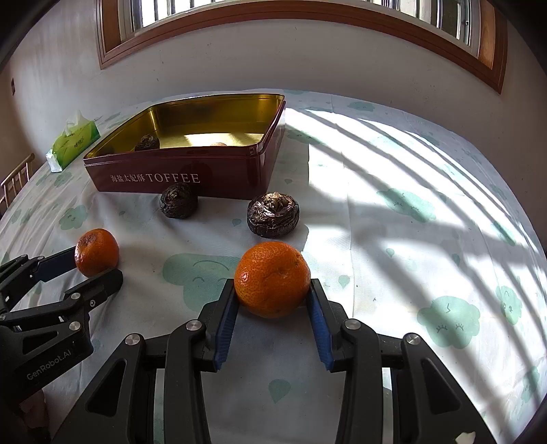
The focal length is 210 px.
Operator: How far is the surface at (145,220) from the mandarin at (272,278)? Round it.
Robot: 14 cm
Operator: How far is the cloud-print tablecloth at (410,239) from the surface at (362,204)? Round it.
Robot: 5 cm
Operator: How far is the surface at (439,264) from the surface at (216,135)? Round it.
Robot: 31 cm
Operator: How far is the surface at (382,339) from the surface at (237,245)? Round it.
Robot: 11 cm
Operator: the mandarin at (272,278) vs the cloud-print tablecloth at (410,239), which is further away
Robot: The cloud-print tablecloth
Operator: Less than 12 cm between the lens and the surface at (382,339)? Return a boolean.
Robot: True
